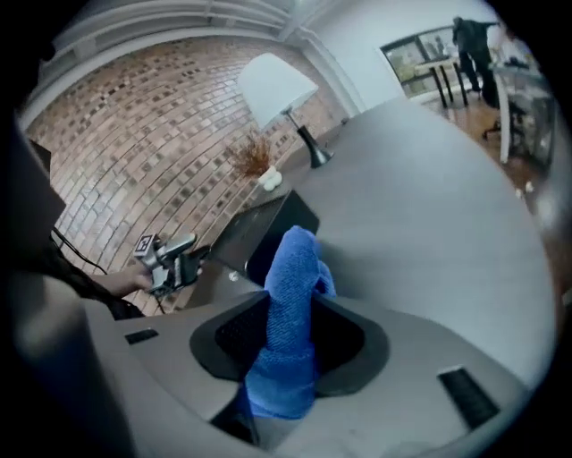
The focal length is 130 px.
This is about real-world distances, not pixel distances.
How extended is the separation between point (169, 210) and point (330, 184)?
2.352ft

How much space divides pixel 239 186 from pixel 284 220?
692 mm

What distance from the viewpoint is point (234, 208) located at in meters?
0.762

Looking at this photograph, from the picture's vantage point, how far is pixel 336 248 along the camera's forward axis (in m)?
0.187

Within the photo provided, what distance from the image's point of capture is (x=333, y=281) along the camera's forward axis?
15.8 centimetres

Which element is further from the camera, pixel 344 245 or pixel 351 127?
pixel 351 127

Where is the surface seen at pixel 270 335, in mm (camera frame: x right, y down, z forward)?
(-13, 85, 88)

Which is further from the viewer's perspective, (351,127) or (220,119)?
(220,119)

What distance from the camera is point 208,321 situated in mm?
55

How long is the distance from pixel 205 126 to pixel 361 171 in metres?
0.913

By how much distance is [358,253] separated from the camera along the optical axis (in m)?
0.159

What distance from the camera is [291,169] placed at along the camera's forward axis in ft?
2.071

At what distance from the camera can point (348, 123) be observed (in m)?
0.553

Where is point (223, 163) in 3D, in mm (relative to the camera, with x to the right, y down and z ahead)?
(-380, -384, 724)

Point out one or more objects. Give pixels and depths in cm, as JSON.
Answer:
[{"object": "cloth", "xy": [290, 304], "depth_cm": 9.4}, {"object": "tray", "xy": [268, 228], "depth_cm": 19.1}]

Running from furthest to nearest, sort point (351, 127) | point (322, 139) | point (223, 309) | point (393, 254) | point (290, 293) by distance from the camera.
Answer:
point (322, 139) → point (351, 127) → point (393, 254) → point (290, 293) → point (223, 309)

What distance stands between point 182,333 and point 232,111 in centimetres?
118.2

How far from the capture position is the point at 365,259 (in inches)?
5.82
